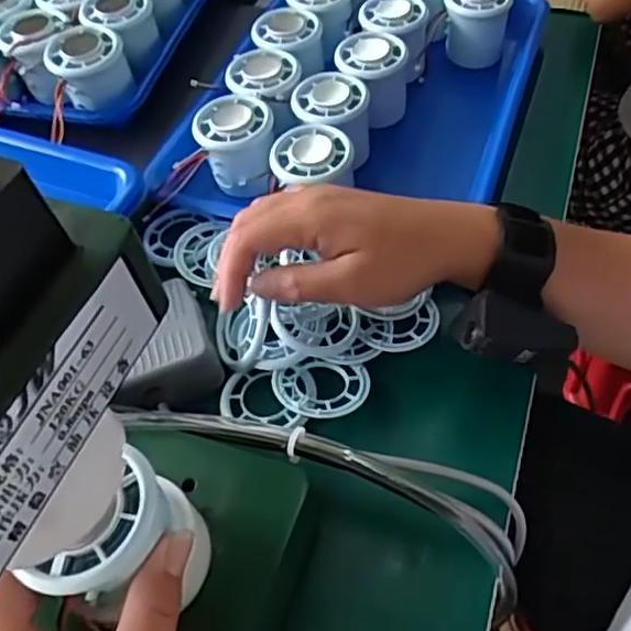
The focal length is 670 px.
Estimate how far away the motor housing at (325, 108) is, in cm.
50.0
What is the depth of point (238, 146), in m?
0.457
